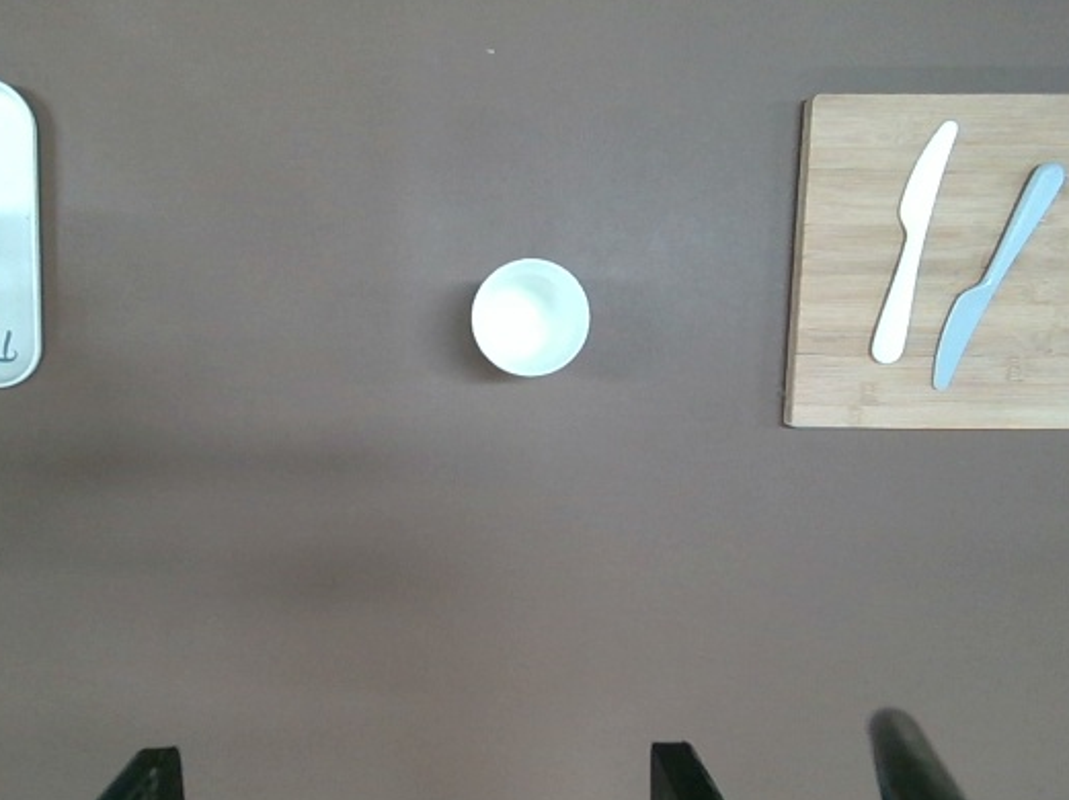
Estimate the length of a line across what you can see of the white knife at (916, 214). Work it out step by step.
Actual size ≈ 16.9 cm
Edges: (880, 362), (938, 127)
Size in pixels = √((938 − 880)² + (362 − 127)²) = 242 px
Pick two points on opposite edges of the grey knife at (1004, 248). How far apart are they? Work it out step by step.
Actual size ≈ 16.6 cm
Edges: (934, 373), (1054, 163)
Size in pixels = √((1054 − 934)² + (373 − 163)²) = 242 px
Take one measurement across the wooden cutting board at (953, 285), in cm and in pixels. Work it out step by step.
Actual size ≈ 23.9 cm
Edges: (953, 95), (953, 427)
Size in pixels = 427 − 95 = 332 px
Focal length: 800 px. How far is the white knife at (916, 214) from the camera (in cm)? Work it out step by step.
Distance = focal length × actual size / size in pixels = 800 × 16.9 / 242 = 55.9 cm
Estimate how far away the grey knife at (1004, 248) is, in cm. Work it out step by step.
Distance = focal length × actual size / size in pixels = 800 × 16.6 / 242 = 54.9 cm
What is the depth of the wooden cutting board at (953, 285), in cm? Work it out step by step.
Distance = focal length × actual size / size in pixels = 800 × 23.9 / 332 = 57.6 cm
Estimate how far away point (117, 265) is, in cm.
59.3
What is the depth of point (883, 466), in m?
0.614
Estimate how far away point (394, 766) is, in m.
0.656
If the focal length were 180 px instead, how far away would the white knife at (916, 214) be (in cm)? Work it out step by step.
Distance = focal length × actual size / size in pixels = 180 × 16.9 / 242 = 12.6 cm
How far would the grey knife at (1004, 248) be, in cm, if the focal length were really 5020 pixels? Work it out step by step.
Distance = focal length × actual size / size in pixels = 5020 × 16.6 / 242 = 344.3 cm
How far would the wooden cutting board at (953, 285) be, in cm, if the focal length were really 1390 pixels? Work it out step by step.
Distance = focal length × actual size / size in pixels = 1390 × 23.9 / 332 = 100.1 cm
